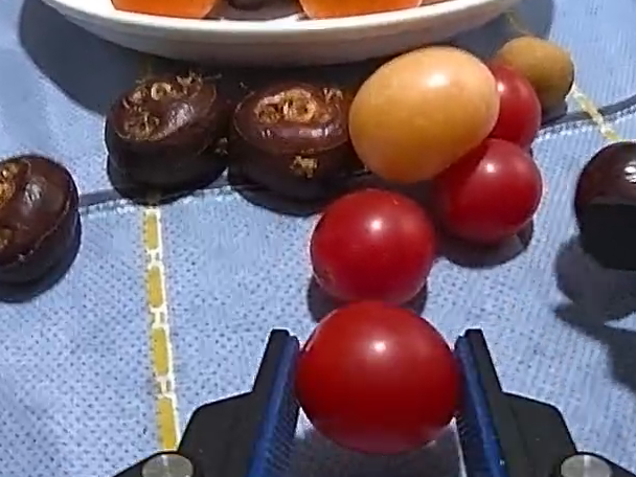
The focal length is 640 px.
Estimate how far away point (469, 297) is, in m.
0.168
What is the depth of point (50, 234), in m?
0.159
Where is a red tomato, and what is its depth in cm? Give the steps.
Position in the image: (379, 378)
Edge pixels: (313, 332), (443, 430)
Apparent span = √((443 − 313)² + (430 − 332)²) = 163 px
Real span ≈ 2.9 cm
Distance = focal length × real span / apparent span = 640 × 2.9 / 163 = 11.4 cm
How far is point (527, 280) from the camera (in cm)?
17.2
